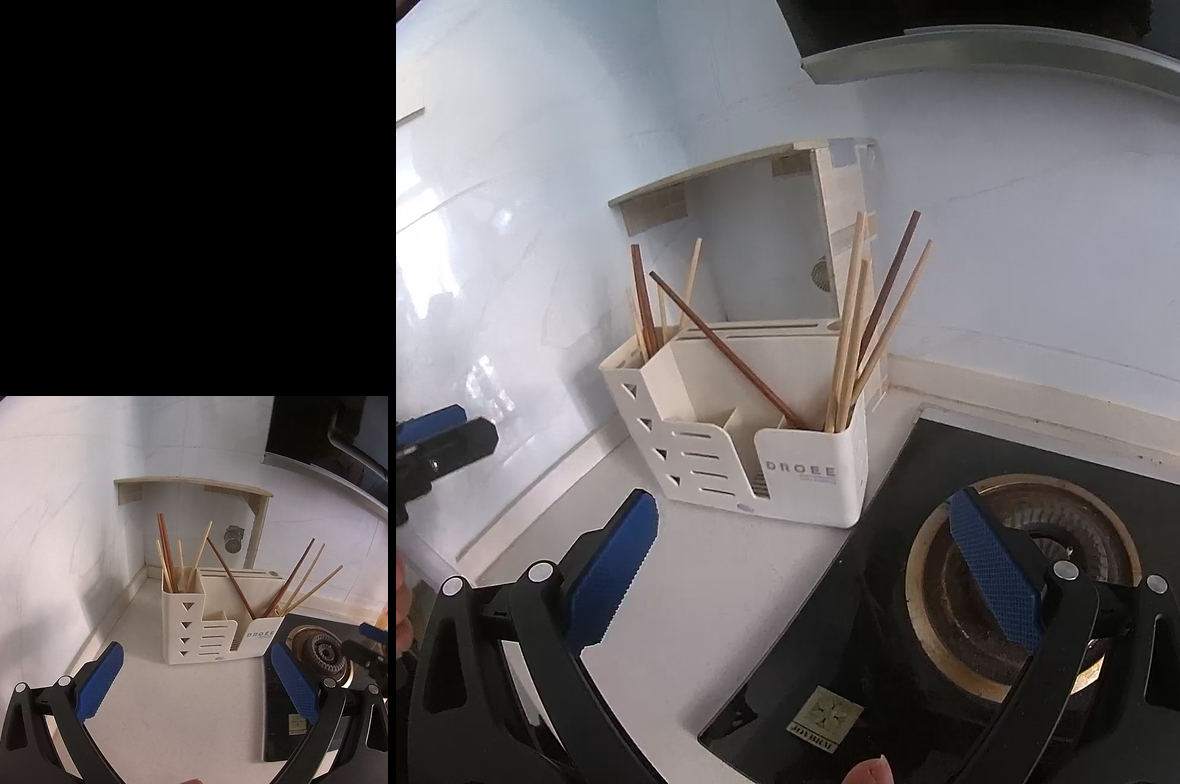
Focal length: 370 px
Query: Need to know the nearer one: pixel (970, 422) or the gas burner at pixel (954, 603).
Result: gas burner at pixel (954, 603)
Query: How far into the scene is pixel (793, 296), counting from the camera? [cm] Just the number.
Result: 52.0
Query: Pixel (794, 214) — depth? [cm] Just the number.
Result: 43.3
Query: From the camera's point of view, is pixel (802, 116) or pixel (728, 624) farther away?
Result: pixel (802, 116)
